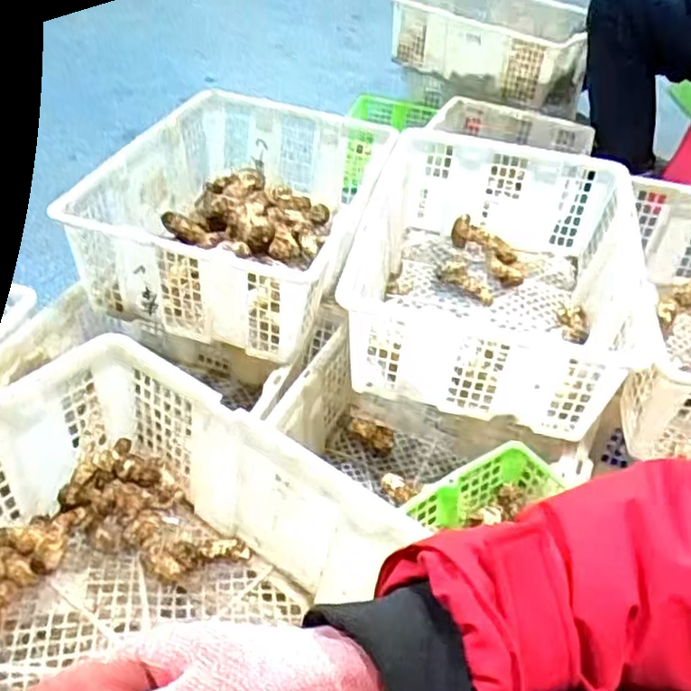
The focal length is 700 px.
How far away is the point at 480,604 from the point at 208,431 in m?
0.402

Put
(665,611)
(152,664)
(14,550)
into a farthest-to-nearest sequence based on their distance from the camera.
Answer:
(14,550), (665,611), (152,664)

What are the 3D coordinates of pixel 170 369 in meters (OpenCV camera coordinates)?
(-0.166, 0.023, 0.666)

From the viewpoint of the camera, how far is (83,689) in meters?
0.285

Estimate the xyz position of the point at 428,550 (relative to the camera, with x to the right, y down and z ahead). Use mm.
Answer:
(38, 94, 320)

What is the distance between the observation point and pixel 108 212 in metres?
0.937

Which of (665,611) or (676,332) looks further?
(676,332)

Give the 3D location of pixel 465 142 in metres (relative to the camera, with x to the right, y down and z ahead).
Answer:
(0.180, -0.306, 1.055)

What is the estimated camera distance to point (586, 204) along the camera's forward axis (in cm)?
108.5

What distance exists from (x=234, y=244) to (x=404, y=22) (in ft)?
3.028

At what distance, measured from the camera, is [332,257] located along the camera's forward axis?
100.6 cm

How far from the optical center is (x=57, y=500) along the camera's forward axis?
69.3 centimetres

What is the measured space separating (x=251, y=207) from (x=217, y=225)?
0.059 meters

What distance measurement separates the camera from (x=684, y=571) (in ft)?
1.047

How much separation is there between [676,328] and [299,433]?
0.569 m

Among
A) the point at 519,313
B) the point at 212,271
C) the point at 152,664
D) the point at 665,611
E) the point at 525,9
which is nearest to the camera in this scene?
the point at 152,664

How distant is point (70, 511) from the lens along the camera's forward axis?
2.265 feet

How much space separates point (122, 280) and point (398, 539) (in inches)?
20.80

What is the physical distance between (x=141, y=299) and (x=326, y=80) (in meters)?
1.770

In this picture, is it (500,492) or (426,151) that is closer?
(500,492)

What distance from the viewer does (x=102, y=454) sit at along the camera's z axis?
0.727 m

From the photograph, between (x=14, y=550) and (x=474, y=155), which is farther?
(x=474, y=155)

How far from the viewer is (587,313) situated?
0.996 meters
